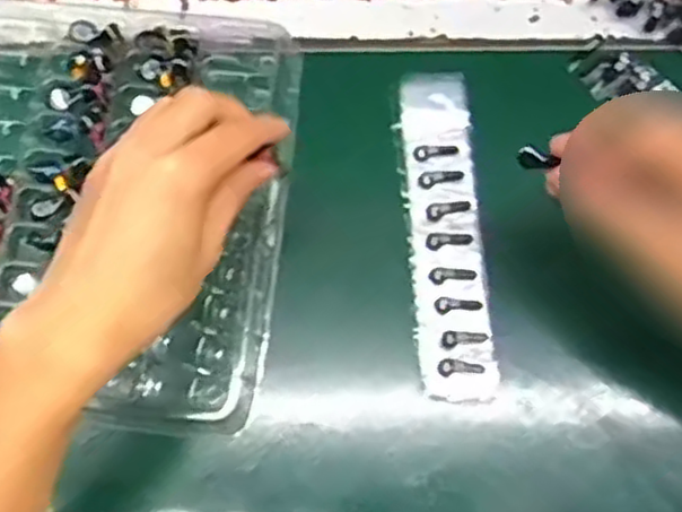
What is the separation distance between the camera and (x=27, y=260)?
45.6 cm

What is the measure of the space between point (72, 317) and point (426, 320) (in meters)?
0.211

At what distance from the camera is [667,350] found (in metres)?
0.469

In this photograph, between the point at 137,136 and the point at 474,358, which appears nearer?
the point at 137,136

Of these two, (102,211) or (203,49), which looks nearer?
(102,211)

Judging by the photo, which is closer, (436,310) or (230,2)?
(436,310)

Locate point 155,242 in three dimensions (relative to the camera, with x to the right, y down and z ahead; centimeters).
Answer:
(-8.0, -0.6, 34.0)

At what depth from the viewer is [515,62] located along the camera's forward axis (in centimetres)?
52.3

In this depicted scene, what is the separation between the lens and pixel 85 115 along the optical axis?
485 mm

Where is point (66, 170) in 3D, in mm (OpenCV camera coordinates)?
(-164, -51, 470)

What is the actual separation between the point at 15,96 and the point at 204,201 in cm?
22.0

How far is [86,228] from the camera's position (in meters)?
0.340

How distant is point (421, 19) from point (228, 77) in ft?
0.444

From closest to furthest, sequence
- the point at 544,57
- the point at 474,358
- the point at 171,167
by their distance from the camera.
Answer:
the point at 171,167, the point at 474,358, the point at 544,57

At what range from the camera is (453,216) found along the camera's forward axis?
1.587 ft

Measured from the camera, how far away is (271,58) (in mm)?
498

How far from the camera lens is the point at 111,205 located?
340mm

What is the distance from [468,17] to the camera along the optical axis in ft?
1.750

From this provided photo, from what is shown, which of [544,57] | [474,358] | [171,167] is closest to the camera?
[171,167]

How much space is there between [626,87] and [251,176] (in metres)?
0.260

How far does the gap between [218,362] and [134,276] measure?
5.04 inches

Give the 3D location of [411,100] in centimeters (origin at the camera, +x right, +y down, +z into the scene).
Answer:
(4.4, -9.8, 50.7)

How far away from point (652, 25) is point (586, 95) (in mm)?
67
